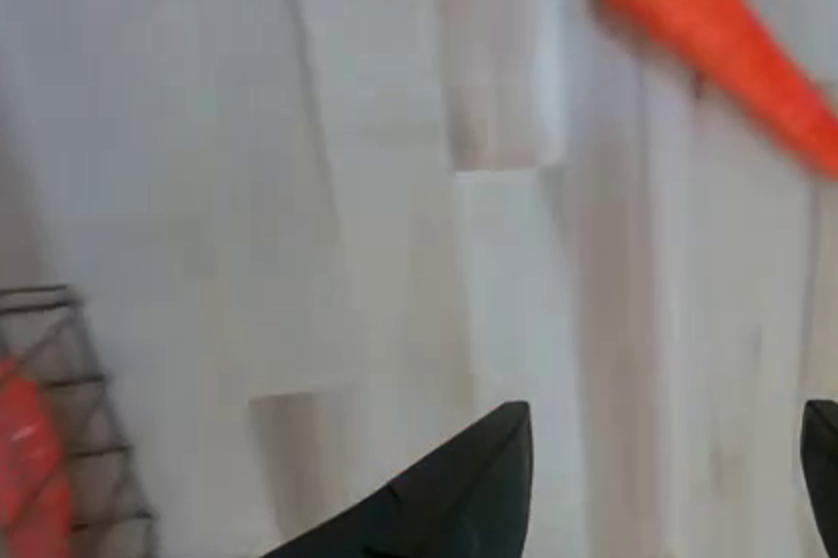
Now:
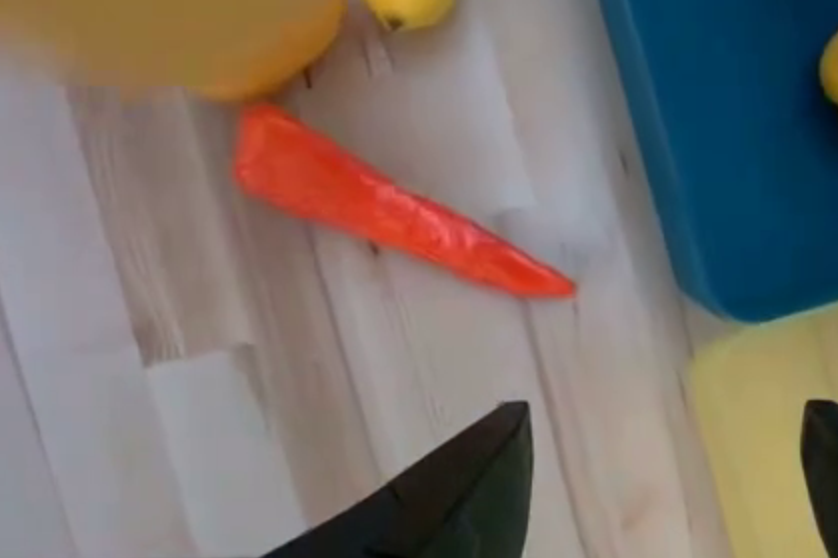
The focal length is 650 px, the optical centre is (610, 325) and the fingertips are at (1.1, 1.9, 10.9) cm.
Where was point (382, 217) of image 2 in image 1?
[754, 69]
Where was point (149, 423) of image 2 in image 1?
[447, 233]
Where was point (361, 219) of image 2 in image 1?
[733, 64]
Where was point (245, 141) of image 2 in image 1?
out of view
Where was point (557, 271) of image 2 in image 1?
out of view
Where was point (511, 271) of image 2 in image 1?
out of view
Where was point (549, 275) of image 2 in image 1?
out of view
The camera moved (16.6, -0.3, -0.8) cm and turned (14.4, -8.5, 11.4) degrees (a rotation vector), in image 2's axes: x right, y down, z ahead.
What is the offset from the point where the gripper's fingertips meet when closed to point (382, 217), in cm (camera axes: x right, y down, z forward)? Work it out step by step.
In image 1: (754, 69)
Lens distortion: small
Without the rotation = (754, 69) rotated by (-14.4, 8.5, -11.4) degrees = (808, 206)
Shift in x = 808 - 382 = 426 px
Pixels from centre = 808 - 610 = 198 px
Depth = (focal length * move right - pixels from centre * move ahead) / shift = (650 * 16.6 - 198 * (-0.8)) / 426 = (10790 - (-158.4)) / 426 = 10948.4 / 426 = 25.7 cm
Right of the camera = (x - centre x) * depth / focal length = (382 - 610) * 25.7 / 650 = -9.0 cm
Down from the camera = (y - centre y) * depth / focal length = (217 - 325) * 25.7 / 650 = -4.3 cm
Offset = (right, down, depth) - fingertips = (-9.0, -4.3, 25.7) - (1.1, 1.9, 10.9) = (-10.1, -6.2, 14.8) cm
Is that point where the fingertips would close? no
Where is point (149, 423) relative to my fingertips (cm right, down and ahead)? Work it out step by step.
In image 1: (447, 233)
Lens distortion: small
Without the rotation = (447, 233) rotated by (-14.4, 8.5, -11.4) degrees = (548, 421)
Shift in x = 548 - 149 = 399 px
Pixels from centre = 548 - 610 = -62 px
Depth = (focal length * move right - pixels from centre * move ahead) / shift = (650 * 16.6 - (-62) * (-0.8)) / 399 = (10790 - 49.6) / 399 = 10740.4 / 399 = 26.9 cm
Right of the camera: about -19.4 cm
Down from the camera: about 4.1 cm
Offset = (right, down, depth) - fingertips = (-19.4, 4.1, 26.9) - (1.1, 1.9, 10.9) = (-20.5, 2.2, 16.0) cm
Is that point where the fingertips would close? no
